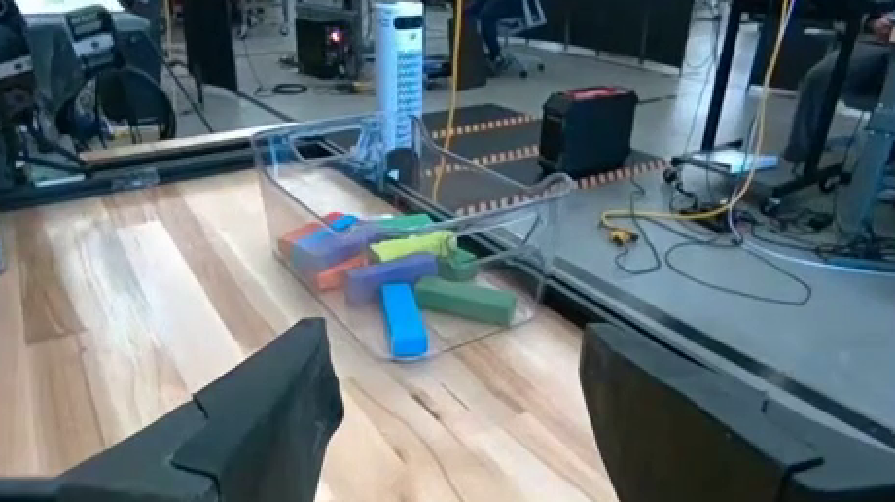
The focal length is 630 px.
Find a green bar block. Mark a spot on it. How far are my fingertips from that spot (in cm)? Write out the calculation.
Where the fingertips would meet: pixel (465, 343), depth ~ 10.9 cm
Green bar block: pixel (475, 302), depth ~ 48.1 cm
Forward = object depth - fingertip depth = 48.1 - 10.9 = 37.2 cm
Right of the fingertips ~ 4.4 cm
Down from the fingertips ~ 3.2 cm
Total distance = sqrt(forward**2 + right**2 + down**2) = sqrt(37.2**2 + 4.4**2 + 3.2**2) = 37.6 cm
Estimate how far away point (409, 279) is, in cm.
50.3
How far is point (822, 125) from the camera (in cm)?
321.3
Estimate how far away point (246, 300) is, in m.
0.505
